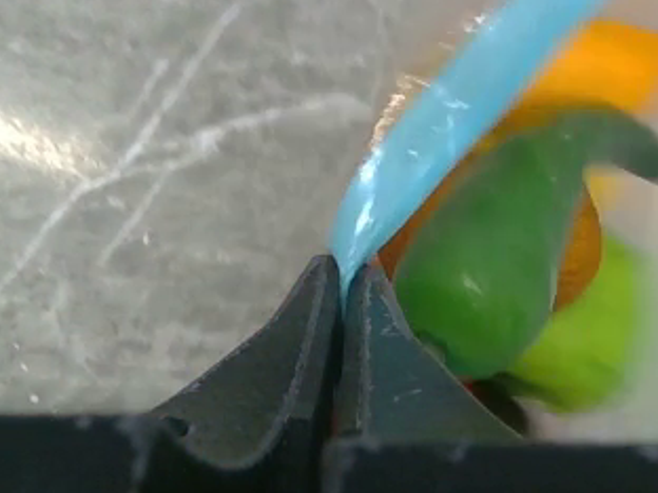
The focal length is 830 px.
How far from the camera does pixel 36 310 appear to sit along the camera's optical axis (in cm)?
40.3

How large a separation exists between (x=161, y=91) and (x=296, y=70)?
72 mm

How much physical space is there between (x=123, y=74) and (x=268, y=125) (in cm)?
7.8

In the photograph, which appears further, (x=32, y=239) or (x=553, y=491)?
(x=32, y=239)

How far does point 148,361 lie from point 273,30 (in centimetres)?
18.3

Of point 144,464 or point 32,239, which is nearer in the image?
point 144,464

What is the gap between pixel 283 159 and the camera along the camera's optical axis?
439 mm

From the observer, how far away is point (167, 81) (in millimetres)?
423

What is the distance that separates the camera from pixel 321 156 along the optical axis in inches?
17.55

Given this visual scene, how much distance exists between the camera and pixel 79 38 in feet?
1.346

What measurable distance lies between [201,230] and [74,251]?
0.202ft

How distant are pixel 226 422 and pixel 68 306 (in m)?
0.348

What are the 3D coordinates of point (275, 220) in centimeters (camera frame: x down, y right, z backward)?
(-1.4, -2.8, -43.8)

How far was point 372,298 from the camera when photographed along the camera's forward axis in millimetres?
121

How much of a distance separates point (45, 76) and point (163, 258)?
0.346 feet

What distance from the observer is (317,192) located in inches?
17.50

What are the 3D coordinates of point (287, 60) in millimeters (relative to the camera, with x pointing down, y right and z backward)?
(-101, -22, -441)

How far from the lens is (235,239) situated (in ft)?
1.414

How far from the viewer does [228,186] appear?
16.97 inches

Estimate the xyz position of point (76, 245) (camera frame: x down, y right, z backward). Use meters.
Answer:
(-0.001, -0.121, -0.409)
